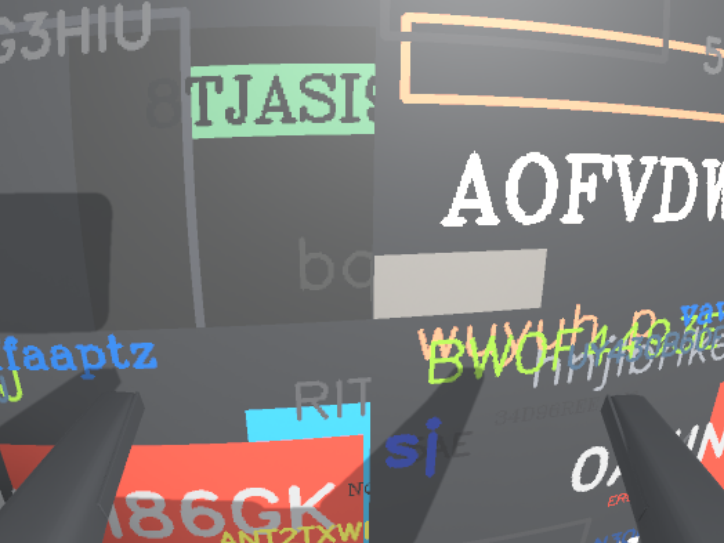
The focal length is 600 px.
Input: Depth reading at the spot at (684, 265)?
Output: Around 0.136 m.
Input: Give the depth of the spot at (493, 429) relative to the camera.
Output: Around 0.142 m.
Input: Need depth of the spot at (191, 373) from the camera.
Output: Around 0.124 m.
